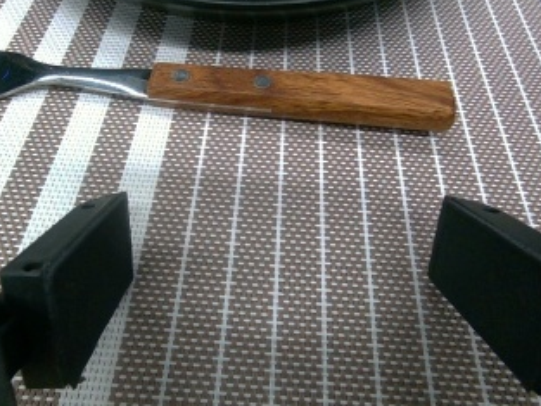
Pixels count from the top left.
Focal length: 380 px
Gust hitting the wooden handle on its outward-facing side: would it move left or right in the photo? left
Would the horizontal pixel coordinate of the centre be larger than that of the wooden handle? no
